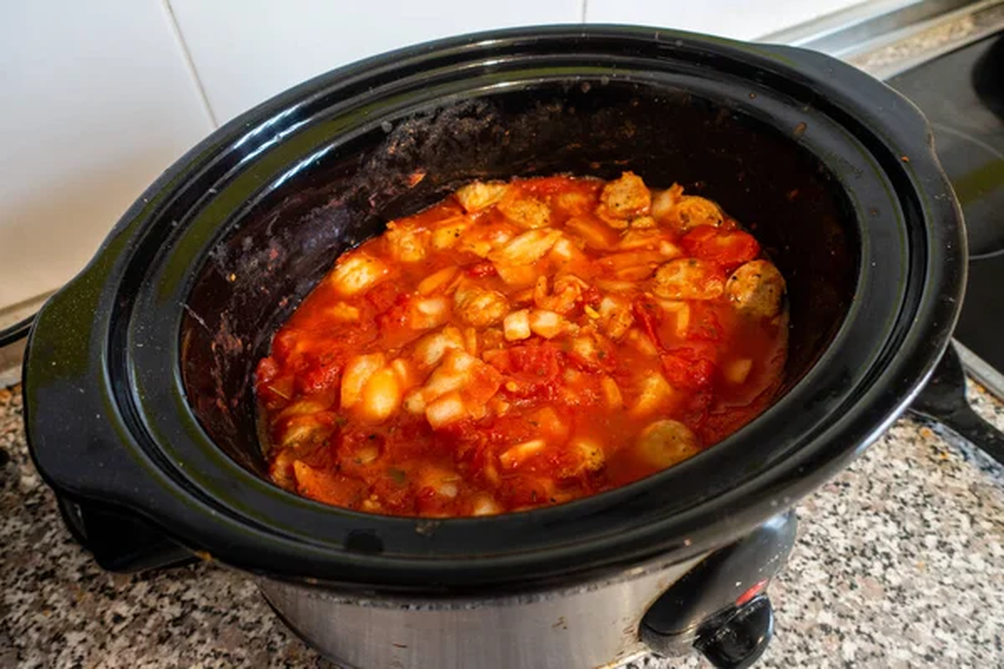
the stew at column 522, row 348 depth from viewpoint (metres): 0.46
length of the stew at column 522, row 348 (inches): 8
